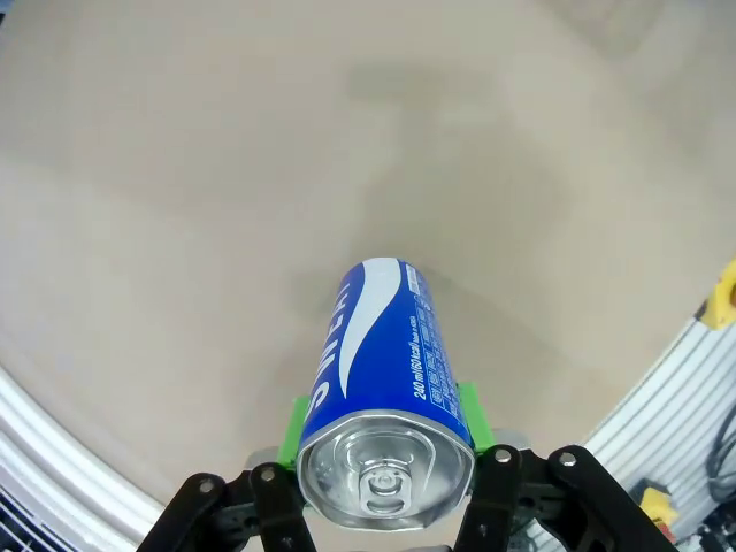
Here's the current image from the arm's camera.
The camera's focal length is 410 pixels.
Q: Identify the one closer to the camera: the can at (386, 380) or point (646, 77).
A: can at (386, 380)
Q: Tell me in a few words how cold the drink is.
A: Can't tell from a photo.
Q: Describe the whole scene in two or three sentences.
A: A gripper with black arms and green pads holds a blue and white drink can with its silver top facing the camera. Behind it is a plain beige surface with soft shadows. Ridged pale metal, a dark cable and some yellow items are visible near the edges.
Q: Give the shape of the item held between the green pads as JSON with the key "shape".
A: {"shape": "cylinder"}
